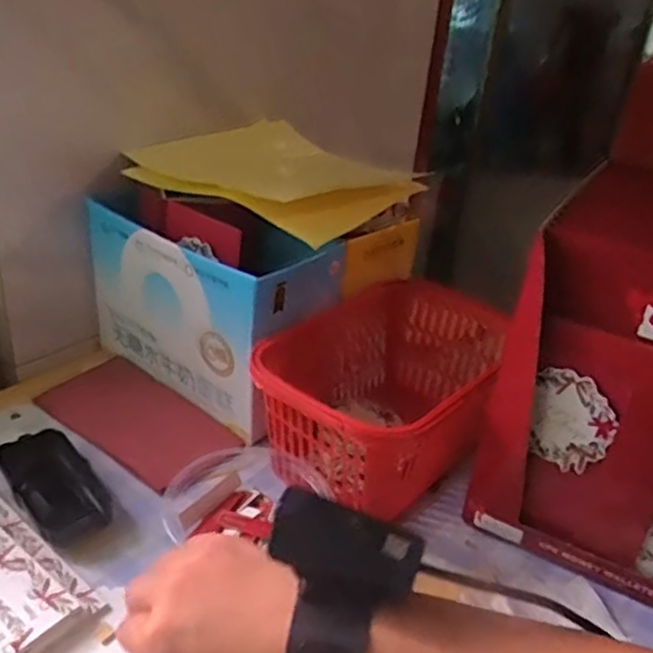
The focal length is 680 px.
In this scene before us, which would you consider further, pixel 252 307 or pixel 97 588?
pixel 252 307

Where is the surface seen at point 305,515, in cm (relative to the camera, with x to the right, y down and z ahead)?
(-1.0, 8.9, 31.8)

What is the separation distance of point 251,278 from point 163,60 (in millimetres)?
261

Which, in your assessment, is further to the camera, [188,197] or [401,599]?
[188,197]

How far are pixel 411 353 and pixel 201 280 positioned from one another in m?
0.224

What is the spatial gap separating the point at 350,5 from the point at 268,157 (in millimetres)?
639

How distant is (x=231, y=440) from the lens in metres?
0.579

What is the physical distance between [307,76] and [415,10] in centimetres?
24.2

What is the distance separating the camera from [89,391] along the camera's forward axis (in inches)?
24.73

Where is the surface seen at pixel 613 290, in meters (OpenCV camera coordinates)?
(0.172, -0.022, 0.407)

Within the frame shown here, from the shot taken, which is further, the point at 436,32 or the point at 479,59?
the point at 479,59

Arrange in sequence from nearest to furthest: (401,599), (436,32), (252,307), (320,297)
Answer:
(401,599)
(252,307)
(320,297)
(436,32)

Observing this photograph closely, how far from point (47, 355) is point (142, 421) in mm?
143

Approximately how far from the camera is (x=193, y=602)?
0.328 metres

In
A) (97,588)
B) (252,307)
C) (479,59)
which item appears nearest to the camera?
(97,588)

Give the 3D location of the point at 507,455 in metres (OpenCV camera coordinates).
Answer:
(0.128, 0.092, 0.481)

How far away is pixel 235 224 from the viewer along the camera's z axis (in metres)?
0.550

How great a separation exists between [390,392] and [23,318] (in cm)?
34.7

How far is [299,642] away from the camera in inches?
12.26

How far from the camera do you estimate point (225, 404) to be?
58.5cm

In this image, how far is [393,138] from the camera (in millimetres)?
1265

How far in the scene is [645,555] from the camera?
1.510 feet

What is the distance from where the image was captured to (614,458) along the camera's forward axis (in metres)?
0.493
